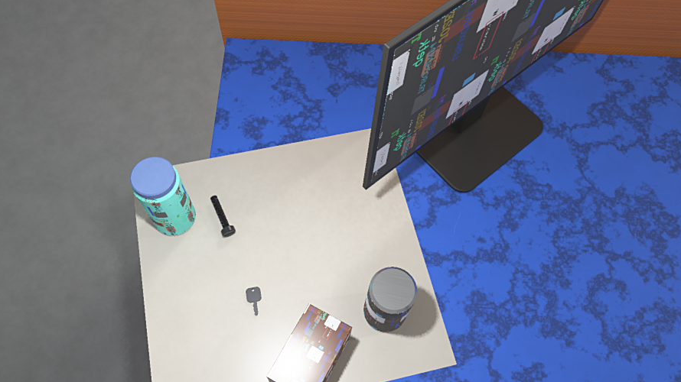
The monitor at (459, 79) lies at roughly 80.4 cm from the camera.
The distance from the camera to the key at (254, 297) comes out to 91.6 cm.
The distance separating the monitor at (459, 79) and the spot at pixel (163, 91) is roughly 139.6 cm.
The spot at pixel (652, 283) and the key at (254, 297) are 63.3 cm apart.
The jar at (163, 195) and the can at (389, 299) are 34.7 cm apart.
The spot at pixel (283, 91) is farther from the camera than the can at (389, 299) by 28.7 cm.
The jar at (163, 195) has a depth from the camera of 83.5 cm.
